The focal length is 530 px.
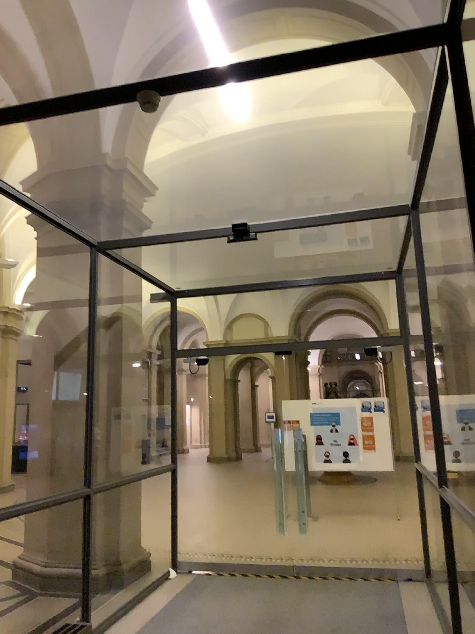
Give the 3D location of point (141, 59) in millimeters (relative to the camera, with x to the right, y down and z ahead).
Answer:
(-427, -1120, 2354)

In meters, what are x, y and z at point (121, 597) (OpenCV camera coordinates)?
(-1.05, 2.61, 4.80)

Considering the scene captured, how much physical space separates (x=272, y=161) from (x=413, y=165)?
927 mm

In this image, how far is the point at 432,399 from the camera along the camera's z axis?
3783 mm

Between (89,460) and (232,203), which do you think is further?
(89,460)

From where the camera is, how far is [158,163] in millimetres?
3391

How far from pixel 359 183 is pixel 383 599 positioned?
355 cm

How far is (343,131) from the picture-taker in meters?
3.04

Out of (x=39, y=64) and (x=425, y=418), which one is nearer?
(x=39, y=64)

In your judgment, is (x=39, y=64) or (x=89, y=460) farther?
(x=89, y=460)

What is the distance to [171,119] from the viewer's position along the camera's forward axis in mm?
2998

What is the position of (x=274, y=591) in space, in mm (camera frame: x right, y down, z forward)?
(352, 2596, 4855)

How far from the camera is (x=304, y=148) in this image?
10.6ft

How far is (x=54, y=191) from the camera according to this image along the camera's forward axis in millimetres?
3691

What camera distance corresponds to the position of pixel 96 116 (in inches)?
109

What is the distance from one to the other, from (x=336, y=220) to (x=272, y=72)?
6.65 ft

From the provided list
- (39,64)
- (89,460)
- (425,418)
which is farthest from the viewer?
(89,460)

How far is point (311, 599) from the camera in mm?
4703

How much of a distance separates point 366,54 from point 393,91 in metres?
0.61

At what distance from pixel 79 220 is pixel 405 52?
2868mm

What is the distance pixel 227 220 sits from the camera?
432 cm

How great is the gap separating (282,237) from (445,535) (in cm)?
268

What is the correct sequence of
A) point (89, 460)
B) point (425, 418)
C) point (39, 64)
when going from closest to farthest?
1. point (39, 64)
2. point (425, 418)
3. point (89, 460)
